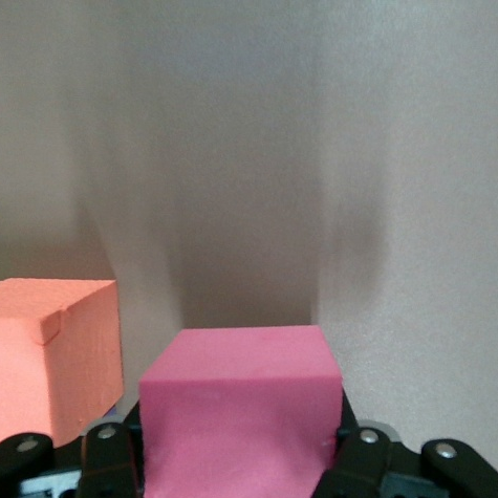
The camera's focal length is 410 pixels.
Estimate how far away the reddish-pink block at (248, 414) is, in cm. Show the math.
Real size ≈ 5.7 cm
Opposite edges: (141, 414), (341, 414)
Size in pixels = 341 - 141 = 200 px
Distance = focal length · real size / size in pixels = 410 · 5.7 / 200 = 11.7 cm
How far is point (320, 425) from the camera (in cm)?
11.7
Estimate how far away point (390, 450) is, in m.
0.110
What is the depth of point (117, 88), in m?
0.188
